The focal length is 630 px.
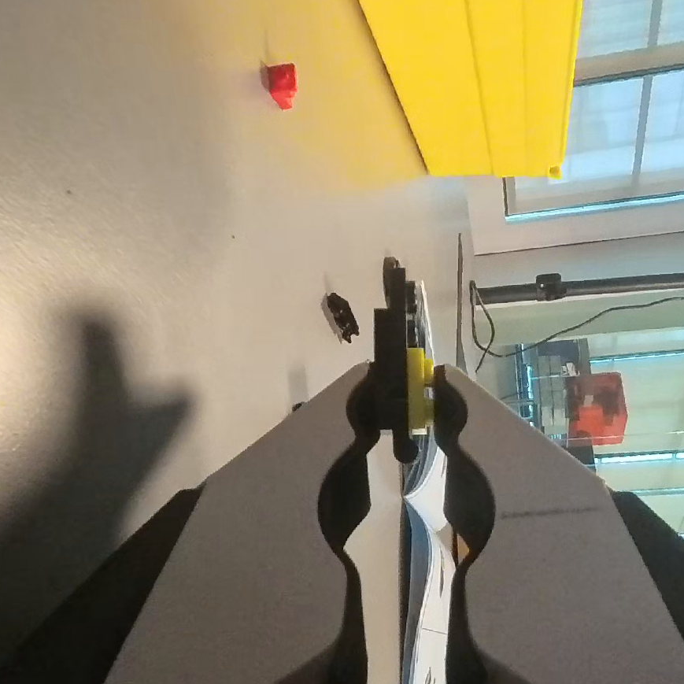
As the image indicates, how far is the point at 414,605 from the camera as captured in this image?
0.299 m

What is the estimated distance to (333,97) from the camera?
269mm

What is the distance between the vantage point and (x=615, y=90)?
3.108 meters

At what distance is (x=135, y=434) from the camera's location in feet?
0.381

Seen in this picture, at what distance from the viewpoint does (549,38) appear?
33.3 centimetres

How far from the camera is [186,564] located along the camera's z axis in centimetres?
8.3

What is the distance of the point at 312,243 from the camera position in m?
0.223

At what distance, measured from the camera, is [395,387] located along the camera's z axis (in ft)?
0.403

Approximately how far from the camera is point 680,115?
3151mm
